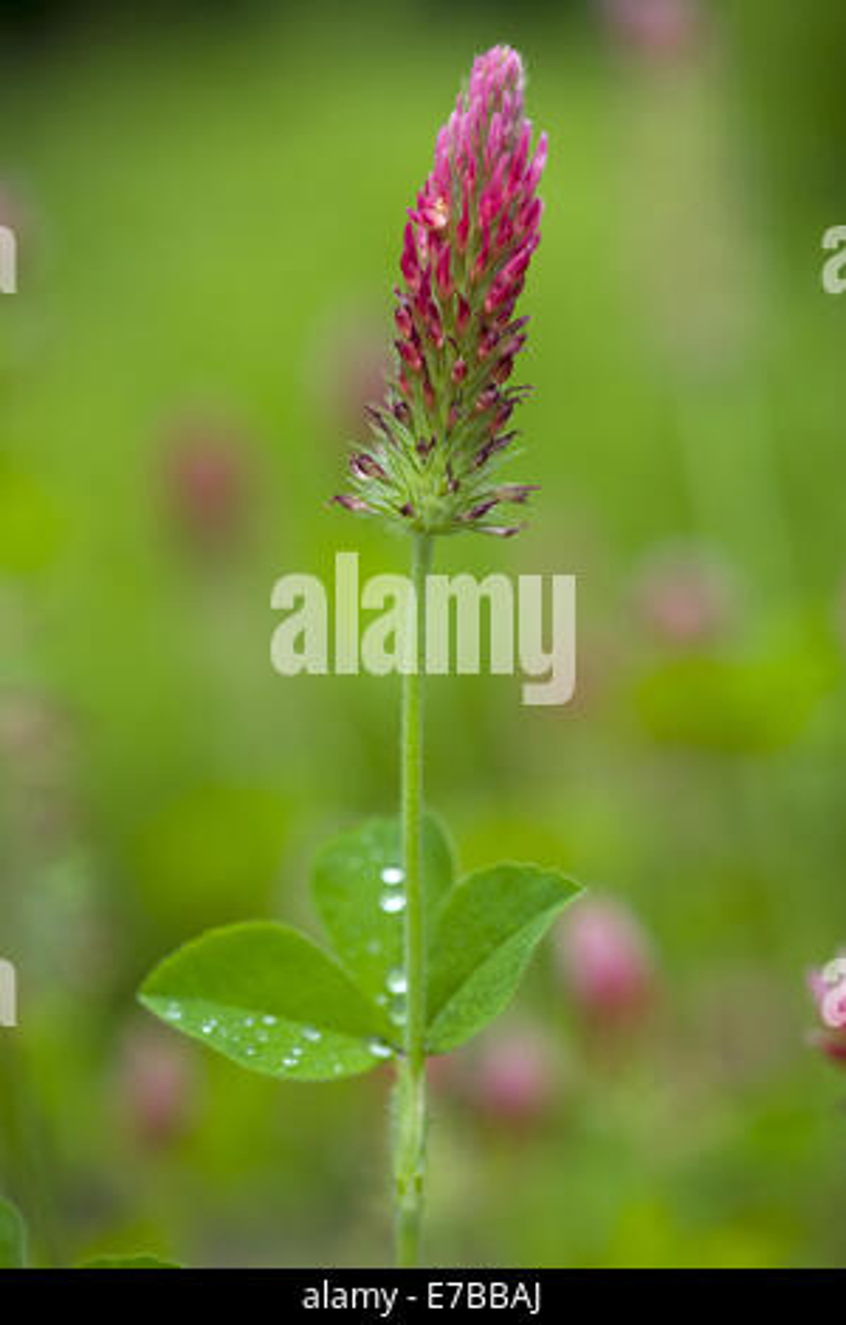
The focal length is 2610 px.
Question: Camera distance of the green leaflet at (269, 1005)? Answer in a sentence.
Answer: The camera is separated from the green leaflet at (269, 1005) by 248 millimetres.

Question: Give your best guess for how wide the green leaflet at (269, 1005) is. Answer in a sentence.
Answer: The breadth of the green leaflet at (269, 1005) is about 14 millimetres.

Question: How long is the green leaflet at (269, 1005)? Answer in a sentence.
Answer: The span of the green leaflet at (269, 1005) along its longest direction is 23 millimetres.

